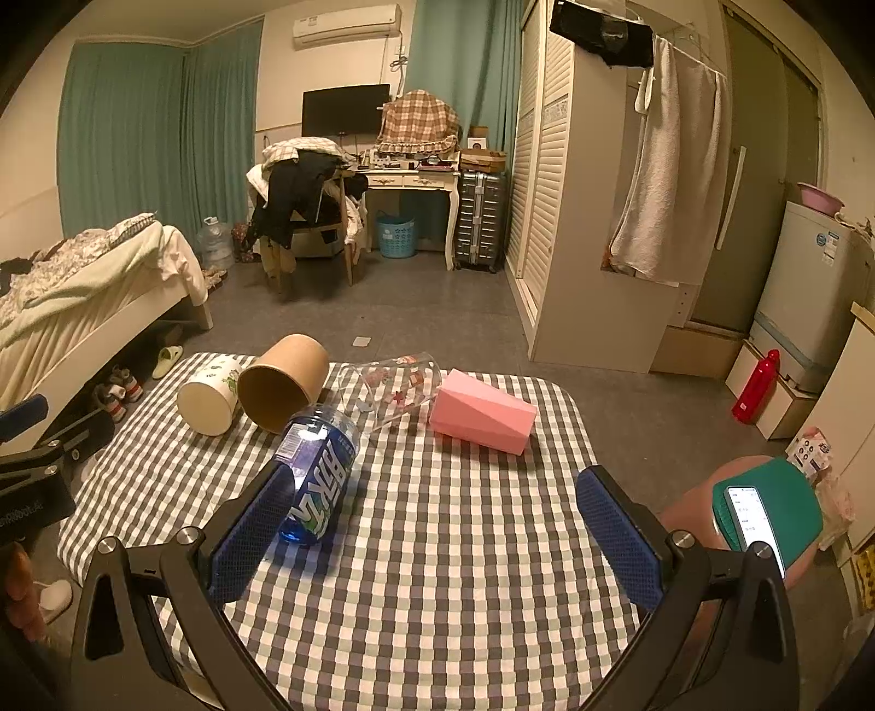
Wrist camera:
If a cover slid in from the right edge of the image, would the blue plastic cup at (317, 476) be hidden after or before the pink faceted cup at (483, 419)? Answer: after
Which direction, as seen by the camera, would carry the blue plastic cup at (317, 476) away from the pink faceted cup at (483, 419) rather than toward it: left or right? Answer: left
